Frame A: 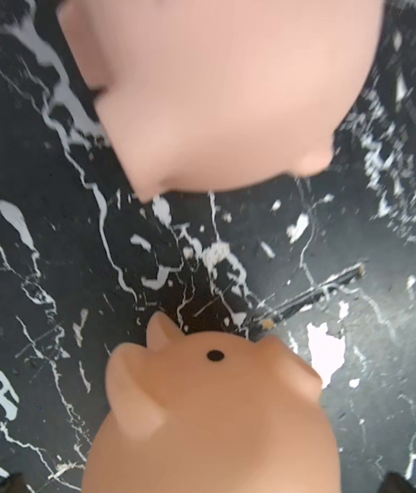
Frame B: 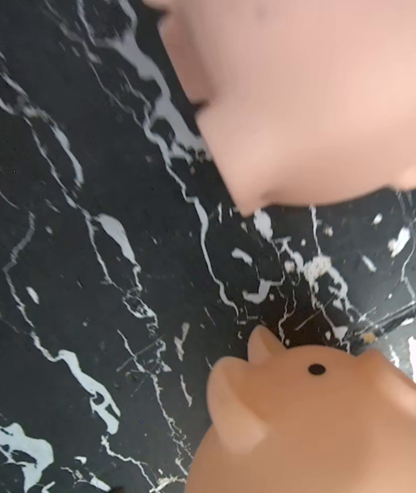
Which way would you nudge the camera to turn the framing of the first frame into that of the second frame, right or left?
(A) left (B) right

(A)

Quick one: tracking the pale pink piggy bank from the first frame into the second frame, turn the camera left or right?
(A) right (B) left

(A)

